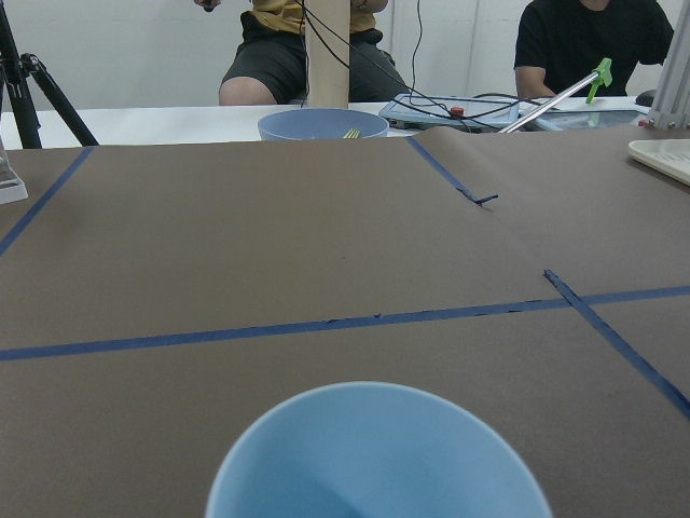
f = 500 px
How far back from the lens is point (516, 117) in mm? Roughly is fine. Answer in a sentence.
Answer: Point (516, 117) sits about 1090 millimeters away.
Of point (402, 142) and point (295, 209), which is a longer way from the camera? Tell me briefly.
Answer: Point (402, 142), by depth.
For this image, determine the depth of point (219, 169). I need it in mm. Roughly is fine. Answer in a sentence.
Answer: Point (219, 169) sits about 552 millimeters away.
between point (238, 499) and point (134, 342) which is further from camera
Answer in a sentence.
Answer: Point (134, 342) is more distant.
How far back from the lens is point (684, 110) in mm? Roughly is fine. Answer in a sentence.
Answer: It's roughly 699 millimeters from the lens.
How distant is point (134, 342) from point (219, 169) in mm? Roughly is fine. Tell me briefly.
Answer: roughly 298 millimeters
